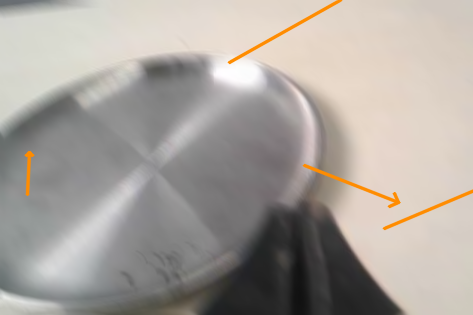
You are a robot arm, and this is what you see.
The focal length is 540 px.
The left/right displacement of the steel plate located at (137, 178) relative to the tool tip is 12 cm left.
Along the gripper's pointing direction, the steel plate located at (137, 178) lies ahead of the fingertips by 25 cm.
